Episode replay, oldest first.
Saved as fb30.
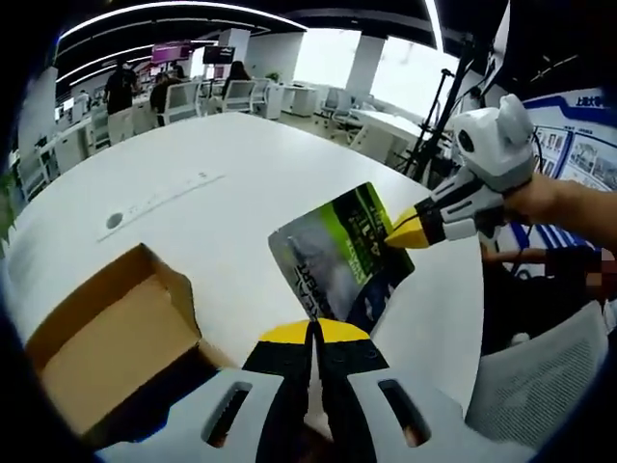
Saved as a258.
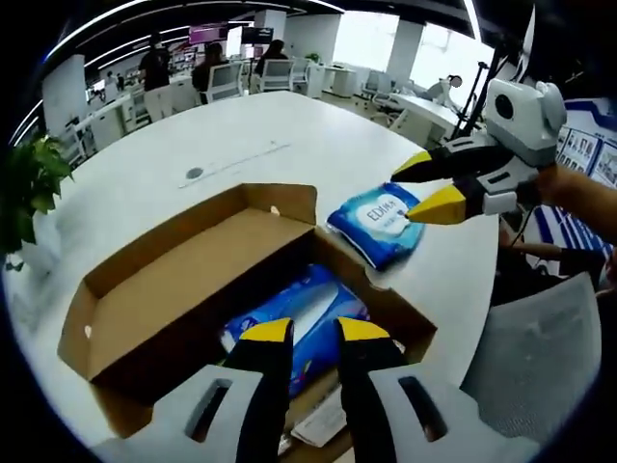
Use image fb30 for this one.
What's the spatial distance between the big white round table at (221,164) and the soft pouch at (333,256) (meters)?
0.393 metres
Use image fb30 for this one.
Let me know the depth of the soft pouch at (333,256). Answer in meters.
0.153 metres
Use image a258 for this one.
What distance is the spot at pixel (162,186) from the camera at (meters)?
0.331 metres
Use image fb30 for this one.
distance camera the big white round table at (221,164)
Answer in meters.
0.420 metres
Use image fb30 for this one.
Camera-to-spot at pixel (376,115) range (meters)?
1.942 metres
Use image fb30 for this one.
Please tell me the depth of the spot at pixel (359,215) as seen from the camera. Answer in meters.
0.186 metres
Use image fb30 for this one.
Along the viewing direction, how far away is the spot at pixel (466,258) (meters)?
0.343 metres
